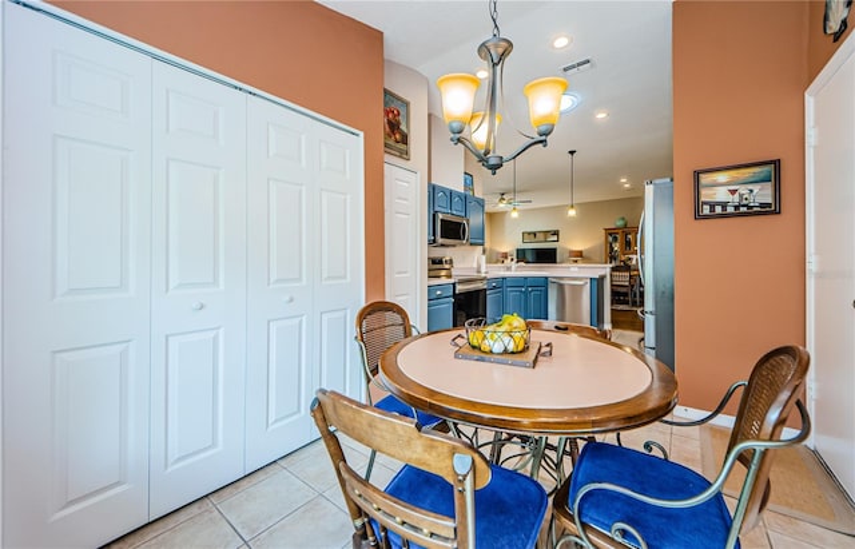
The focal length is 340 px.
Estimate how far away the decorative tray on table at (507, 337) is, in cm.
127.7
